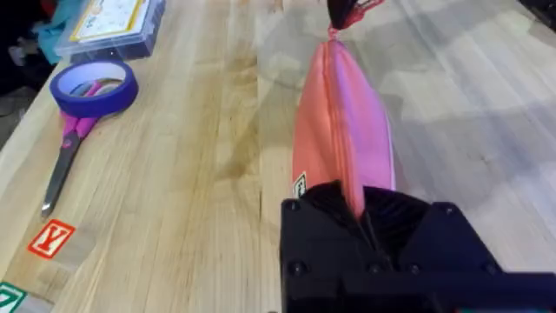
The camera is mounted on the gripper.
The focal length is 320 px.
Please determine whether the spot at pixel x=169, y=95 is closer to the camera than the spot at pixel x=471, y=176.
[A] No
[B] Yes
[A]
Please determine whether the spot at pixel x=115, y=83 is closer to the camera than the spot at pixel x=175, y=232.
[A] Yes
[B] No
[B]
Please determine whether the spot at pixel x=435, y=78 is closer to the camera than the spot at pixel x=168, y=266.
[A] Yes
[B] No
[B]
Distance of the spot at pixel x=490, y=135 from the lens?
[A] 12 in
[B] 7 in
[A]
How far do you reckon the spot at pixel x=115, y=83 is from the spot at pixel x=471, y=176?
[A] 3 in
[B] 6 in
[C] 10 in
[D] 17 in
[D]
